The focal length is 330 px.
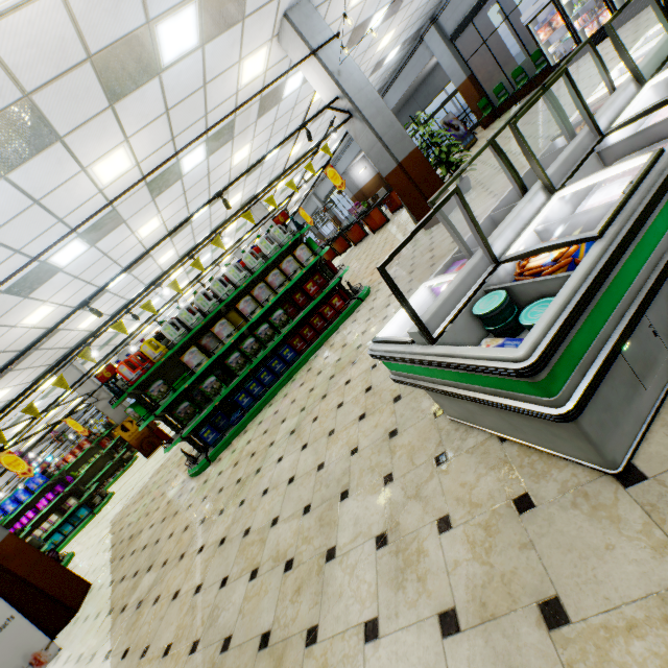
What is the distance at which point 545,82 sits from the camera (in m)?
2.12

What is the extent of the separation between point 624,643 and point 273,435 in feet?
13.7

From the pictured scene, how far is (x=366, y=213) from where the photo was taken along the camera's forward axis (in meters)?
14.8

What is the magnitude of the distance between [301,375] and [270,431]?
4.64 ft

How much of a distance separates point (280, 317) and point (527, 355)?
18.6ft

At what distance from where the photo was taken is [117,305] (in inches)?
510

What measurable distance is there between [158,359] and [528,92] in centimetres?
1637

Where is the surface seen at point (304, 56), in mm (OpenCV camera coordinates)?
(-595, -5542, 6680)

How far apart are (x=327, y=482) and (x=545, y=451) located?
5.96 feet

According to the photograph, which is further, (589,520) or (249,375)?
(249,375)

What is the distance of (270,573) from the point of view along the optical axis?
2551 millimetres

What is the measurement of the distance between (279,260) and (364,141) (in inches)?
126

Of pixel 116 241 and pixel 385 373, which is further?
pixel 116 241

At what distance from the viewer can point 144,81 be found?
505 cm

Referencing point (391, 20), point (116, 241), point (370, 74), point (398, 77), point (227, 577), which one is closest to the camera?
point (227, 577)

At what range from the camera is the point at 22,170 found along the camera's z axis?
15.3 ft

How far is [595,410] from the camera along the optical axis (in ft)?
4.48

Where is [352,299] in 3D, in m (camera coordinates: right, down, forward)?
(0.41, -0.78, 7.43)

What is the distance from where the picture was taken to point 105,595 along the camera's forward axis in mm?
4797

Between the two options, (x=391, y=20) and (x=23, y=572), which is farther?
(x=391, y=20)

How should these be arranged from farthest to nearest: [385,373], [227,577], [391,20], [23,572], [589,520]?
[391,20] → [23,572] → [385,373] → [227,577] → [589,520]

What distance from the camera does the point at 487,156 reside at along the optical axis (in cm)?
961

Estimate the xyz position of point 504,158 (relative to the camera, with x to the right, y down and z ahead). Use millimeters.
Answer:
(1014, -1045, 1985)
